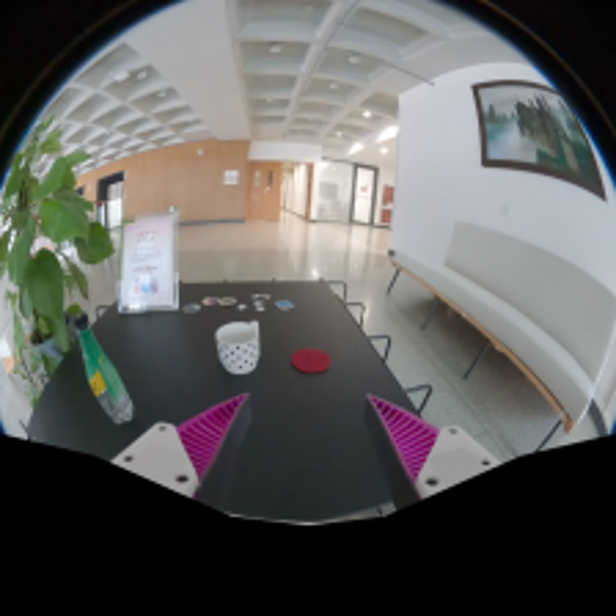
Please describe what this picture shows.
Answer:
The picture shows a table in a spacious indoor hall, with a spotted cup, a bottle, a flat round item and a sign stand on it, a gripper in the foreground, a leafy plant to the left and a long bench to the right.
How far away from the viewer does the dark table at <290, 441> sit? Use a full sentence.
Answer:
Relative to the camera, the dark table at <290, 441> sits at a depth of 0.339m.
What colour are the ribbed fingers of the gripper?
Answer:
The ribbed fingers of the gripper are magenta.
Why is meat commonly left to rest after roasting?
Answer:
Resting allows the meat to retain more of its juices when it is carved.
